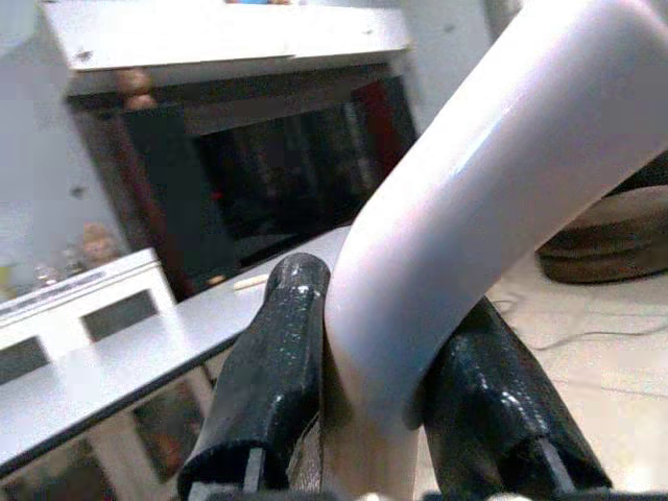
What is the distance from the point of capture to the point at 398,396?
0.224ft

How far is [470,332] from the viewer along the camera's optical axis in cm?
6.5

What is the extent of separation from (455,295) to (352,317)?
0.016m

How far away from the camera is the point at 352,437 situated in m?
0.073

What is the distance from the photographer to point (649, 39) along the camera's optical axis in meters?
0.067

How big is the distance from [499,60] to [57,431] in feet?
2.839

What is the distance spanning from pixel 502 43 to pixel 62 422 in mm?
904

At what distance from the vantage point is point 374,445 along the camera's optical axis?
2.86 inches

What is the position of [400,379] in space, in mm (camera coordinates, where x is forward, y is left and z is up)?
(67, -10, -21)

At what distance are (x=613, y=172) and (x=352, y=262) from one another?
4.4cm

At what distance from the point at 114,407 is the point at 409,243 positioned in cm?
83.8

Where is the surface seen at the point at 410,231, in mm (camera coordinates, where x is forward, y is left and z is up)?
(61, -11, 2)

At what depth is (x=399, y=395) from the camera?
0.224ft

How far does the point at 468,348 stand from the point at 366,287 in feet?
0.057

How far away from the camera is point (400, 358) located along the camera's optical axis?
0.215ft

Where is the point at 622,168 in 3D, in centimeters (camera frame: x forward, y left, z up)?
(6.8, -4.6, 1.2)

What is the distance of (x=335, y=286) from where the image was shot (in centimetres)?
7.1

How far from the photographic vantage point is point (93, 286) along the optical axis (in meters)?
1.235
